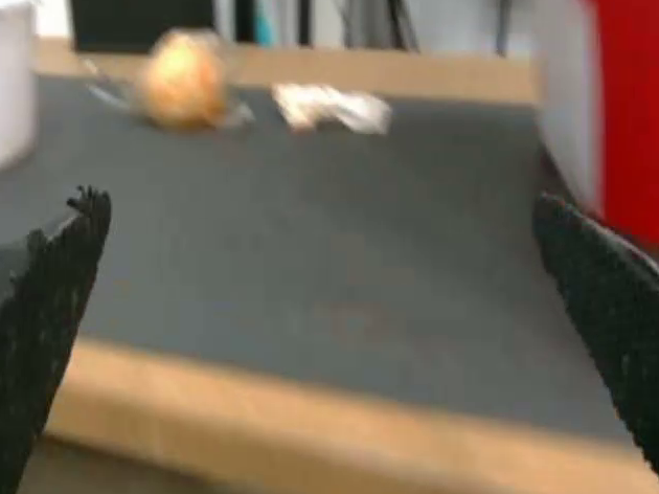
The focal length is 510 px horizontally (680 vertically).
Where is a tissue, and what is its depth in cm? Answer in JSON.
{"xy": [332, 107], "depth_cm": 47.7}
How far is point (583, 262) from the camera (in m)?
0.104
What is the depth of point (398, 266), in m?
0.291
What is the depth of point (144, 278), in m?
0.286
